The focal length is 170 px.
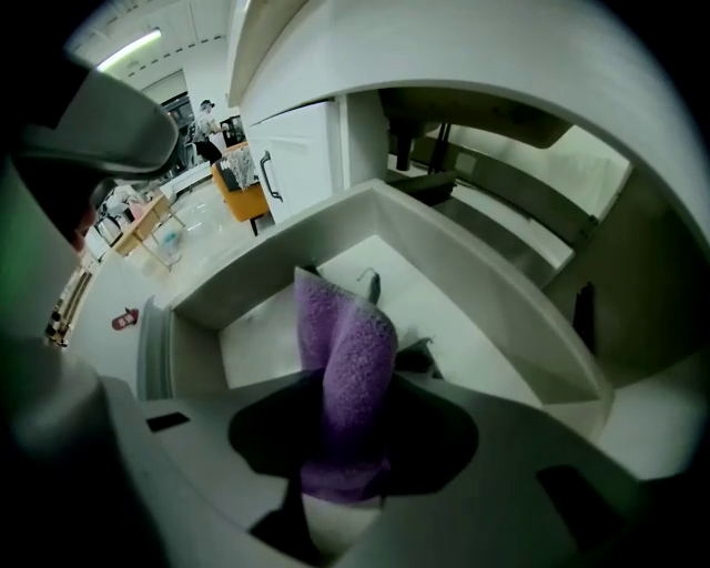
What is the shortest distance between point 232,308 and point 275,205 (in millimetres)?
480

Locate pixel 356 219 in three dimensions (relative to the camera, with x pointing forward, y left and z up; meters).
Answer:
(0.154, 0.000, 0.064)

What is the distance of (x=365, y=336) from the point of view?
74mm

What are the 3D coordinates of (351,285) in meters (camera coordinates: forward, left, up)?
(0.153, 0.005, 0.000)

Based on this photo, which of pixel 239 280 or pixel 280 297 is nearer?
pixel 239 280

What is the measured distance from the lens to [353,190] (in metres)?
0.14

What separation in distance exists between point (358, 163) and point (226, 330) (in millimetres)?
206

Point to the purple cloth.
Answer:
[345,344]

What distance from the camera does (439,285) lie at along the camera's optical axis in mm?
134

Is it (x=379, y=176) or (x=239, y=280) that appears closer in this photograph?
(x=239, y=280)

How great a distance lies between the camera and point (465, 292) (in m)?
0.11

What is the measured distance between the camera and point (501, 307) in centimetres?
8.8

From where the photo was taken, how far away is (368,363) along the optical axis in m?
0.07

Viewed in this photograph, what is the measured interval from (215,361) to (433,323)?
0.19m

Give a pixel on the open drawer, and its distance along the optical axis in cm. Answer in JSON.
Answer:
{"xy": [277, 254], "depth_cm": 13.2}

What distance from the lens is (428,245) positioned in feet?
0.40

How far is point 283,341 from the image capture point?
0.13 meters

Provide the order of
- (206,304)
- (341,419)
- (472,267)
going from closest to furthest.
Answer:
1. (341,419)
2. (472,267)
3. (206,304)

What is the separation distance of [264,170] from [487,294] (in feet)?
1.53
